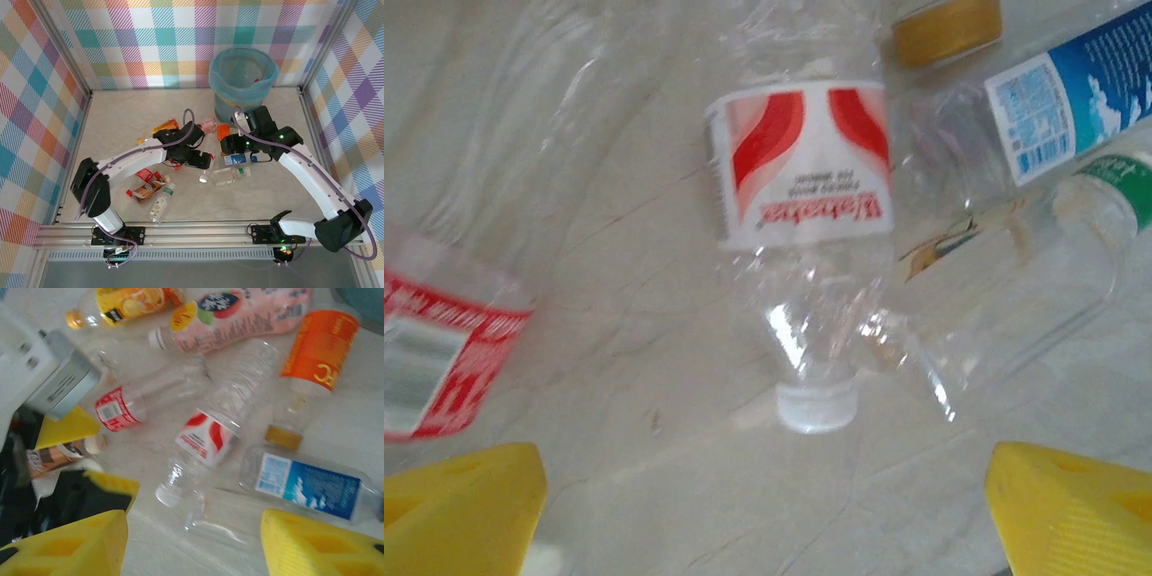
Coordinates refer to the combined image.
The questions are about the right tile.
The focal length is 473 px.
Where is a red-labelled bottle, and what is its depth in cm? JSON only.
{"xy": [437, 348], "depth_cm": 13.2}
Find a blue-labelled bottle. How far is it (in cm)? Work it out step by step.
Location: (1069, 102)
Endpoints: (1000, 43), (1061, 176)
Span in pixels = √((1061 − 1000)² + (176 − 43)²) = 146 px
Physical span ≈ 5.6 cm
Distance from the camera = focal length × physical span / span in pixels = 473 × 5.6 / 146 = 18.1 cm
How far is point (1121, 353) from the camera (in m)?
0.265
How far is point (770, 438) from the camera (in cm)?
22.2
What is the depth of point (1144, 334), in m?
0.267
